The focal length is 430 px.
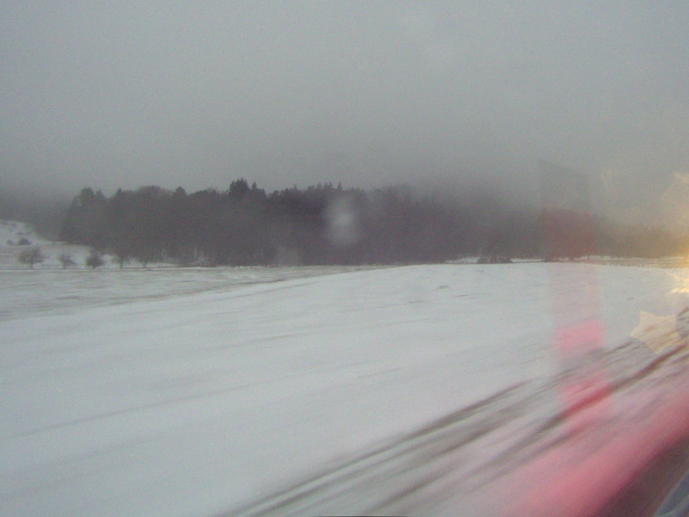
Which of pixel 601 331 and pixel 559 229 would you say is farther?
pixel 601 331

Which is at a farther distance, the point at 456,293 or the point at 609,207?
the point at 456,293

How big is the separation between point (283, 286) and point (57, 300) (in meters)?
11.6

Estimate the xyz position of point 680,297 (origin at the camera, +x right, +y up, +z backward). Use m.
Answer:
(14.54, -1.60, -17.88)

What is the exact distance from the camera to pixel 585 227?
12.2 ft

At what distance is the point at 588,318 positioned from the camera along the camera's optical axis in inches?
521

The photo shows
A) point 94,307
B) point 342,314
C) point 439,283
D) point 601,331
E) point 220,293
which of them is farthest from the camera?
point 439,283

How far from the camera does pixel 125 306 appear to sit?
56.8 feet

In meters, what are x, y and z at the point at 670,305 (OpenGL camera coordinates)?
(12.23, -1.69, -15.53)

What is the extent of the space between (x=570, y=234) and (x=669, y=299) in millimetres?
18246

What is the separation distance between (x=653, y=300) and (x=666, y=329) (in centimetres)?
977

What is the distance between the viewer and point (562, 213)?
3.82 metres

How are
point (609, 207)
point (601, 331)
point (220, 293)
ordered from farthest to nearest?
point (220, 293) → point (601, 331) → point (609, 207)

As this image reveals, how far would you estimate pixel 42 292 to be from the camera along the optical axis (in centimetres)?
2317

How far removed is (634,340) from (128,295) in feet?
69.3

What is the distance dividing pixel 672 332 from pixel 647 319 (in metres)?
3.44

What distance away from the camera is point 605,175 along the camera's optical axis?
367cm

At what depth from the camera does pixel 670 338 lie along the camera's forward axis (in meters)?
8.56

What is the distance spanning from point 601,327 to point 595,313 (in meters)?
3.57

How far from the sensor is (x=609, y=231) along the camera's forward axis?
11.8ft

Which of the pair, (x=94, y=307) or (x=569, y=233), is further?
(x=94, y=307)

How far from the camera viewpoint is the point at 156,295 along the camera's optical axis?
20.5 m

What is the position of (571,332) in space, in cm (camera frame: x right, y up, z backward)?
(587, -183, -1081)
